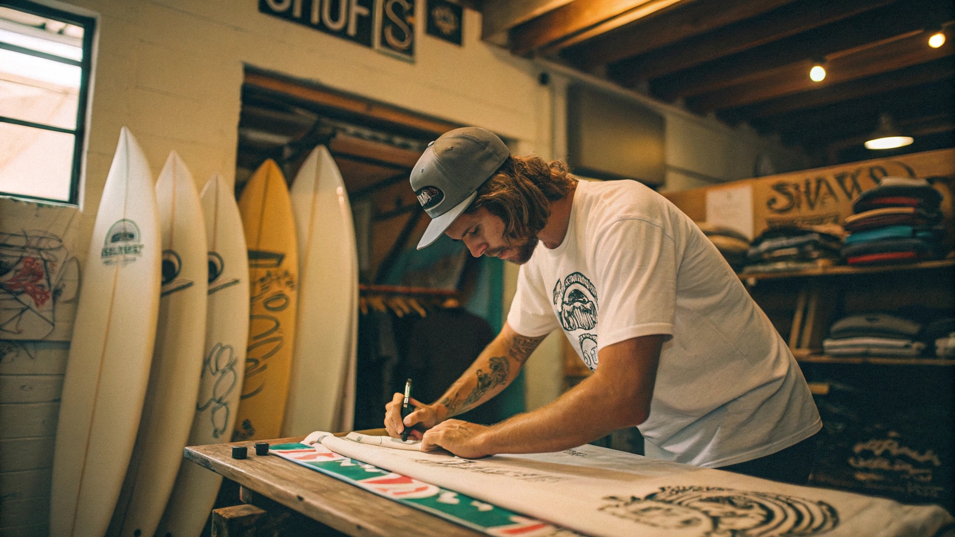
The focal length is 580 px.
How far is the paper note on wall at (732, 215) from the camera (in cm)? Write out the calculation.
Opposite edges: (749, 184), (749, 239)
Physical size ≈ 33.5 cm
Size in the image = 239 - 184 = 55 px
Distance = focal length * physical size / size in the image = 580 * 33.5 / 55 = 353.3 cm
